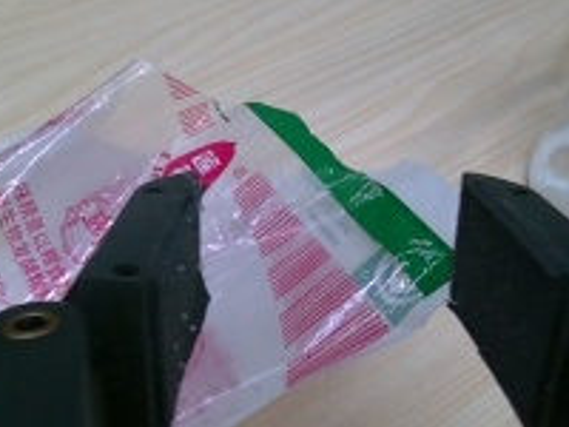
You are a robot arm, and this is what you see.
At what distance from the camera does point (237, 214) appear? Answer in a sentence.
The distance between the lens and point (237, 214) is 16.5 cm.
Distance of point (226, 183) from the lens? Answer in a sentence.
The distance from the camera to point (226, 183) comes out to 17.1 cm.
how far away is point (547, 49) from the camera in this shot
Answer in a sentence.
The range from the camera to point (547, 49) is 33.0 cm.
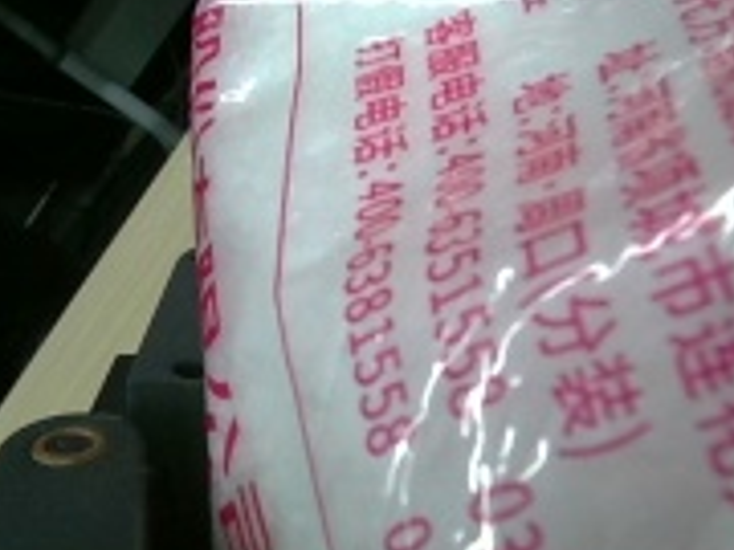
At what distance from the camera does point (91, 348) appear? Answer in a sentence.
The distance between the lens and point (91, 348) is 42.8 cm.
Distance of point (152, 287) from the lens? Answer in a sentence.
The distance from the camera to point (152, 287) comes out to 41.8 cm.
how far away is point (99, 205) from the camera in this shot
Answer in a sentence.
The range from the camera to point (99, 205) is 206.4 cm.
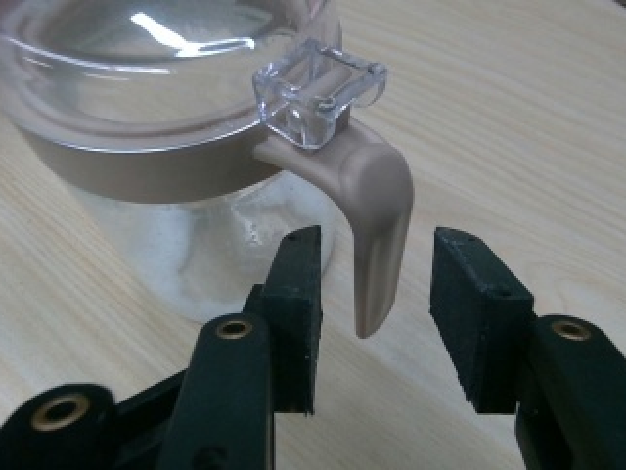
At what distance from the camera does point (470, 380) appear? Answer in a sentence.
The distance between the lens and point (470, 380) is 7.8 cm.
Distance of point (572, 206) from the lens? Answer in a sentence.
The distance from the camera to point (572, 206) comes out to 18.6 cm.
how far away is point (521, 132) from the camera in this shot
Answer in a sentence.
The range from the camera to point (521, 132) is 21.2 cm.
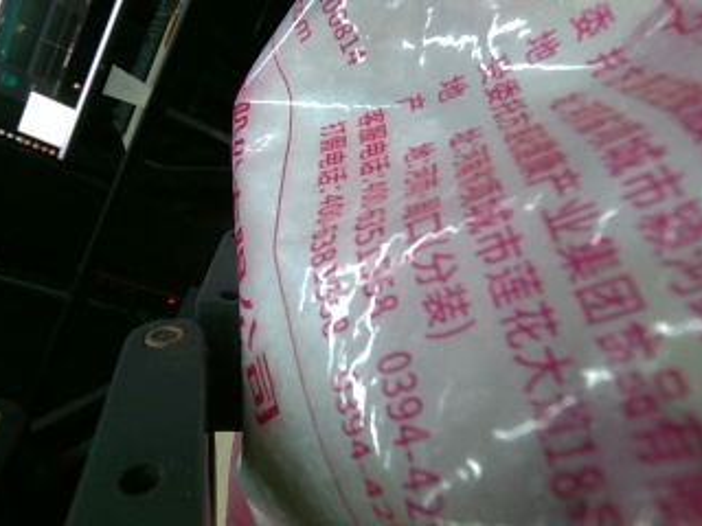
At what distance from the camera does point (95, 316) appear? Answer in a sentence.
The distance between the lens and point (95, 316) is 159.1 cm.
Distance of point (106, 340) from the lens? Answer in a sentence.
The distance from the camera to point (106, 340) comes out to 135.9 cm.
how far away is point (174, 244) from the camera in this shot
Answer in a sentence.
The range from the camera to point (174, 244) is 162.3 cm.
